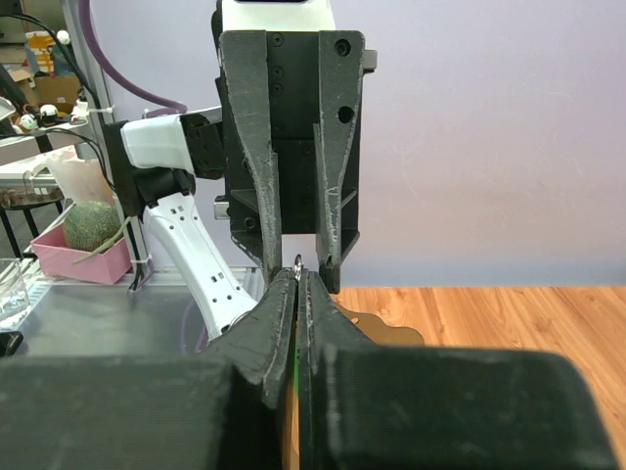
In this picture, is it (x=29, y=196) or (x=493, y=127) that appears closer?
(x=493, y=127)

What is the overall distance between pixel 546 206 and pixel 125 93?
758 mm

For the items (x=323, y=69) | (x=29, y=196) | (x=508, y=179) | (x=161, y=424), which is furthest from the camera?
(x=29, y=196)

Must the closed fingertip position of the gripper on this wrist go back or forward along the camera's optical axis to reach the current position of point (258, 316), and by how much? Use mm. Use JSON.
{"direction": "back", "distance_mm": 48}

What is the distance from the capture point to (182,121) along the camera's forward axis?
1.134ft

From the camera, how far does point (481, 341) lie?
27.26 inches

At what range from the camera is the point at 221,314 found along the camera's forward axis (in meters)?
0.503

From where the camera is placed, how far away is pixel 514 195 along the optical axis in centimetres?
76.8

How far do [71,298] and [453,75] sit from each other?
2.538ft

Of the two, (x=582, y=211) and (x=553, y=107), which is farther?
(x=582, y=211)

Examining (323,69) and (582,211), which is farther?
(582,211)

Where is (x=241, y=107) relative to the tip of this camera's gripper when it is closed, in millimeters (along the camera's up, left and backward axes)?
(73, 20, -33)

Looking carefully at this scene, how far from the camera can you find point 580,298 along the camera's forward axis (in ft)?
2.579

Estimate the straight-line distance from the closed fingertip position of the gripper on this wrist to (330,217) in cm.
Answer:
3.1

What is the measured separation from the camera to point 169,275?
0.828 metres

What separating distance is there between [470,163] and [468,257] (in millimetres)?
198

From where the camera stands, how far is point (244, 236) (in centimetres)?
21.2

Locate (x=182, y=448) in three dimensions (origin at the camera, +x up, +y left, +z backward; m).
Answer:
(-0.015, 0.009, -0.030)

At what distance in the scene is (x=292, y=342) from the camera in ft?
0.301

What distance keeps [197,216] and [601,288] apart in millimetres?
755

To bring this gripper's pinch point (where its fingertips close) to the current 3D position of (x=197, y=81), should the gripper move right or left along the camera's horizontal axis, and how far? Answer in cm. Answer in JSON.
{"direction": "left", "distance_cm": 17.4}

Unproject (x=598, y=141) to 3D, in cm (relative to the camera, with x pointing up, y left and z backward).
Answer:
(15.7, -47.9, -71.7)

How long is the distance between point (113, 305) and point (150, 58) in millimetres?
435

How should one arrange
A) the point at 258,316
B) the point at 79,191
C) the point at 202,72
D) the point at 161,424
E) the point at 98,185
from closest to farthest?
the point at 161,424 < the point at 258,316 < the point at 202,72 < the point at 98,185 < the point at 79,191

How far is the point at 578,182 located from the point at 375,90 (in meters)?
0.405

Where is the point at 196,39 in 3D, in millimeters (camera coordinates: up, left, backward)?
(297, 178, -627)

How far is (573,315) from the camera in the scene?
2.446 feet
